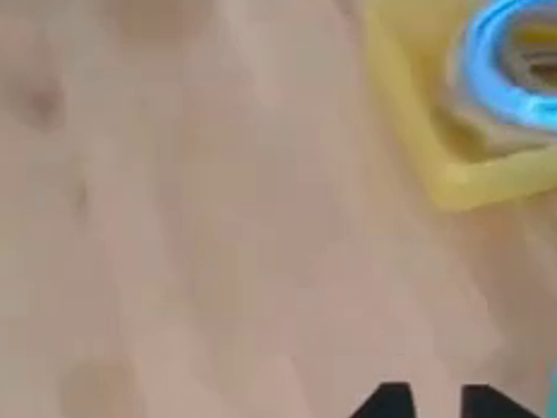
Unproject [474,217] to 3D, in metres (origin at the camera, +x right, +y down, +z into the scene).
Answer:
(0.143, 0.006, 0.559)

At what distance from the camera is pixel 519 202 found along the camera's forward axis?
566 mm

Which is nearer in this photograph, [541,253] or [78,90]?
[541,253]

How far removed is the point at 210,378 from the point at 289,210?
0.137 metres

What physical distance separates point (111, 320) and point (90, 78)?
0.684ft

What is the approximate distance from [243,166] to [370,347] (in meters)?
0.167

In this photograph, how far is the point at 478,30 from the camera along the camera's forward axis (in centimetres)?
58.0

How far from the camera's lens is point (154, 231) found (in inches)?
21.60

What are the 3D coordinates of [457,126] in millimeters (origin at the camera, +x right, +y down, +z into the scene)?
(140, -64, 605)

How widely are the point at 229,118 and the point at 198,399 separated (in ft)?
0.735

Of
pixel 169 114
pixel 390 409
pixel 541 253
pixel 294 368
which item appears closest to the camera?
pixel 390 409

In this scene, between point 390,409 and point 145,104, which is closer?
point 390,409

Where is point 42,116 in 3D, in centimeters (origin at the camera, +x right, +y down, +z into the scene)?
(-17.1, -6.6, 60.5)

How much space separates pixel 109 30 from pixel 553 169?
364 millimetres

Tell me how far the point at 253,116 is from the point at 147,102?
8.0 cm

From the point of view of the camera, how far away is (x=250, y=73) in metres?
0.633

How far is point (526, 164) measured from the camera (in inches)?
20.94

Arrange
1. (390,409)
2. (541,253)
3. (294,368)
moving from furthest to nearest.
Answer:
(541,253), (294,368), (390,409)

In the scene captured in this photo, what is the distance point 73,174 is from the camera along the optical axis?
22.66 inches

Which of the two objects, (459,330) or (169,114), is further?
(169,114)

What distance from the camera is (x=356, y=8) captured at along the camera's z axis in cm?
67.6

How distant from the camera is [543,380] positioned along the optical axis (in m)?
0.487

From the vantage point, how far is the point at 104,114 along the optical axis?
1.989ft
